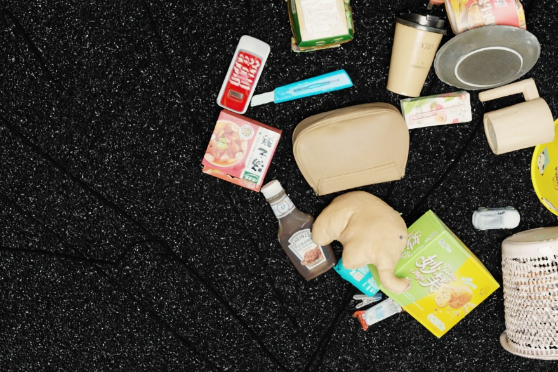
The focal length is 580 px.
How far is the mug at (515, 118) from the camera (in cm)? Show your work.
Opposite edges: (483, 126), (550, 109)
Physical size ~ 12.5 cm
Size in pixels = sqrt((550 - 483)**2 + (126 - 109)**2) = 69 px
Depth = focal length * physical size / size in pixels = 580 * 12.5 / 69 = 105.1 cm
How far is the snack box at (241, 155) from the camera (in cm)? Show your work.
Opposite edges: (252, 119), (228, 181)
Physical size ~ 12.0 cm
Size in pixels = sqrt((252 - 228)**2 + (181 - 119)**2) = 66 px
Depth = focal length * physical size / size in pixels = 580 * 12.0 / 66 = 105.5 cm
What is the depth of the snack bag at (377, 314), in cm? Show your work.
Opposite edges: (359, 321), (396, 302)
Physical size ~ 8.1 cm
Size in pixels = sqrt((396 - 359)**2 + (321 - 302)**2) = 42 px
Depth = focal length * physical size / size in pixels = 580 * 8.1 / 42 = 111.9 cm
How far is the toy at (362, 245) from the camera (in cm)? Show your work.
Opposite edges: (316, 218), (409, 286)
Physical size ~ 20.2 cm
Size in pixels = sqrt((409 - 316)**2 + (286 - 218)**2) = 115 px
Depth = focal length * physical size / size in pixels = 580 * 20.2 / 115 = 101.9 cm
